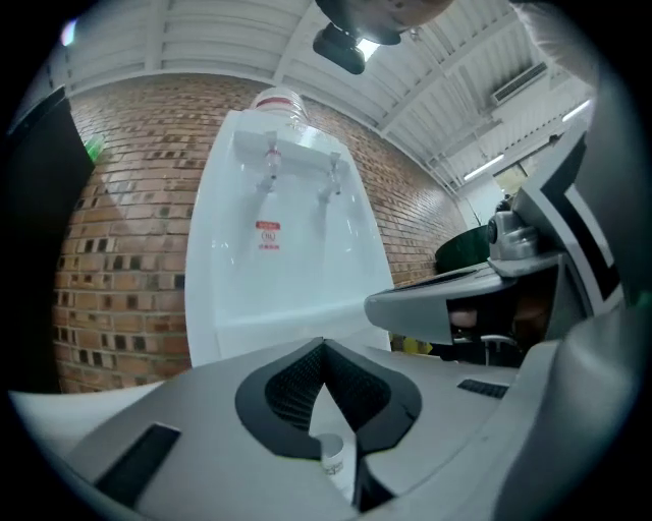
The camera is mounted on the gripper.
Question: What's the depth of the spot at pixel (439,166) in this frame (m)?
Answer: The depth is 2.697 m.

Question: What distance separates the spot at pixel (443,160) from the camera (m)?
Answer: It's about 2.548 m away.

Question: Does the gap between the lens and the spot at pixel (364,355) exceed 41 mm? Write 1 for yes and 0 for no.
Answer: 1

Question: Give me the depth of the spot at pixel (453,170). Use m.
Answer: Roughly 2.808 m from the viewpoint.

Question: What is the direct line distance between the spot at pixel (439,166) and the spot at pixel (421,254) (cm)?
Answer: Somewhere around 304.0 cm.

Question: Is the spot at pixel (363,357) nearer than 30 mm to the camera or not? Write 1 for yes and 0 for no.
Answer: 0

